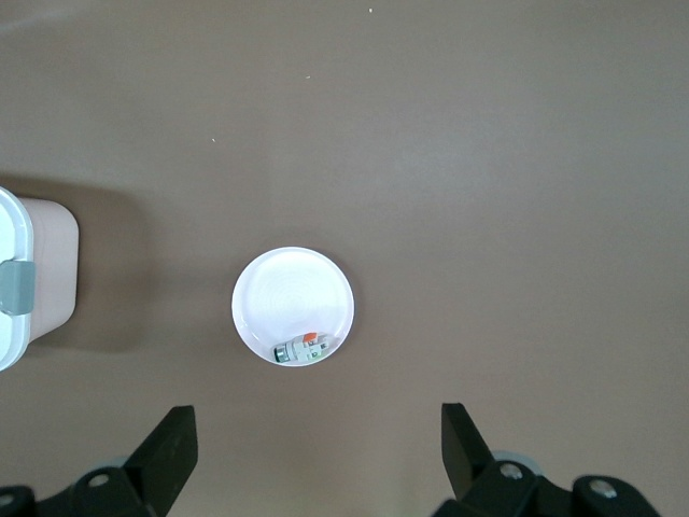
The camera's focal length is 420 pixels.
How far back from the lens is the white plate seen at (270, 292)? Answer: ~638 millimetres
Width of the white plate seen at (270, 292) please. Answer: ~186 millimetres
